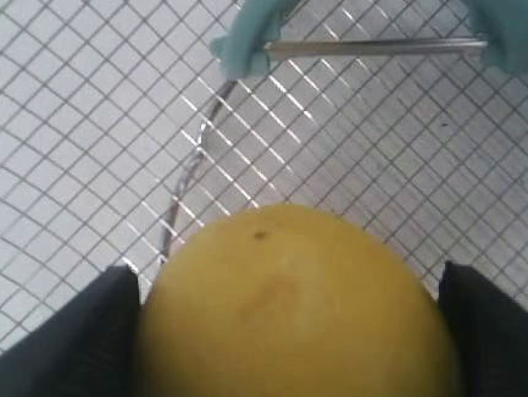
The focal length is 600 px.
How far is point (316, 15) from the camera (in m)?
0.163
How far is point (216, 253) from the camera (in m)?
0.101
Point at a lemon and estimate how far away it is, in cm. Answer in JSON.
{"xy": [296, 349], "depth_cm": 8.6}
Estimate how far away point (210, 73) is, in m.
0.161
